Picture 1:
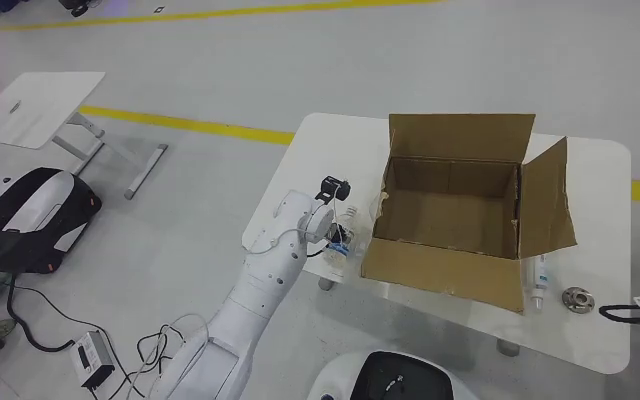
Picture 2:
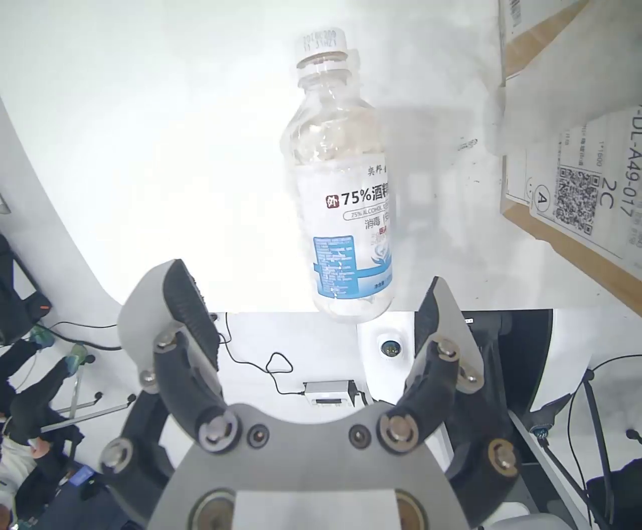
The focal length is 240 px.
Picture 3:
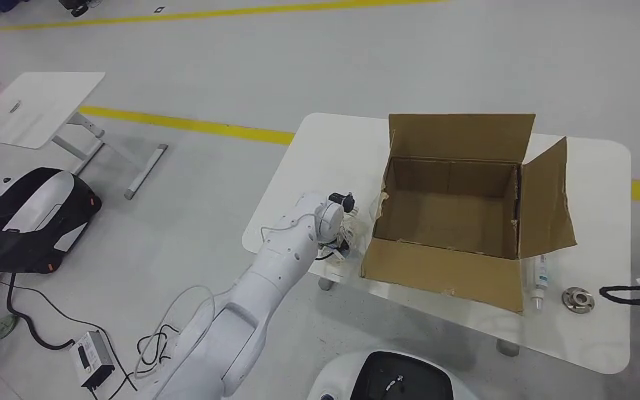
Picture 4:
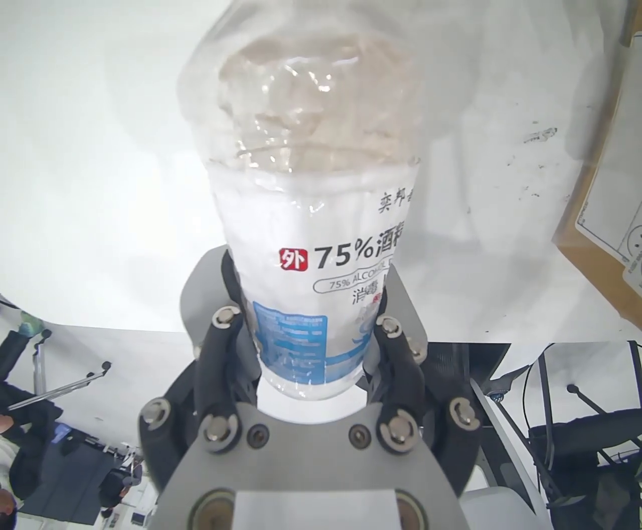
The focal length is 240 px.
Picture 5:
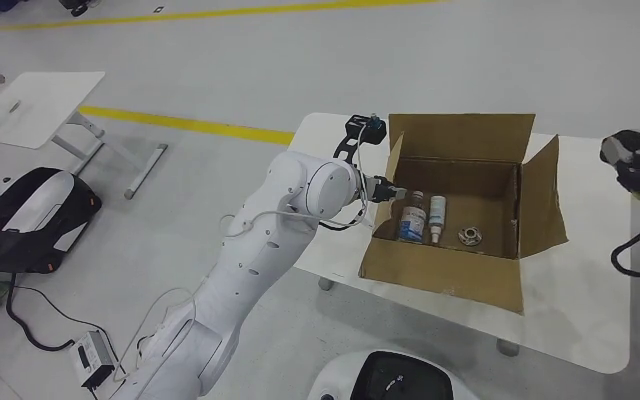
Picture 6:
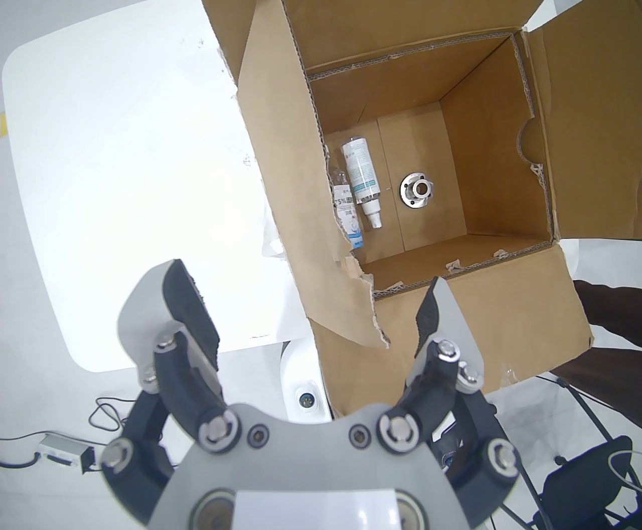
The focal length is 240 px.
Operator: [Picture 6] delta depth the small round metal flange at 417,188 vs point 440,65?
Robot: approx. 12.5 centimetres
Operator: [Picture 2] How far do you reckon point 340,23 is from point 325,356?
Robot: approx. 117.5 centimetres
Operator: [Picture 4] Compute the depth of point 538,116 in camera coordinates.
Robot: approx. 8.6 centimetres
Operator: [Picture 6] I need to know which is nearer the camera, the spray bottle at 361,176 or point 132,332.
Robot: point 132,332
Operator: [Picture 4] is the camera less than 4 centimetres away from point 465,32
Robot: no
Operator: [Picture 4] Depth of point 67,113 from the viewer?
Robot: approx. 10.2 centimetres
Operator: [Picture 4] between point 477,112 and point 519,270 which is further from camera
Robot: point 519,270
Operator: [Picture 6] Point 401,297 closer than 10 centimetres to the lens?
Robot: no
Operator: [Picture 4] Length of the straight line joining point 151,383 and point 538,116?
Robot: approx. 239.9 centimetres
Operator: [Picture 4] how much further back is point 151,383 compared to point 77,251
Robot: approx. 165.3 centimetres
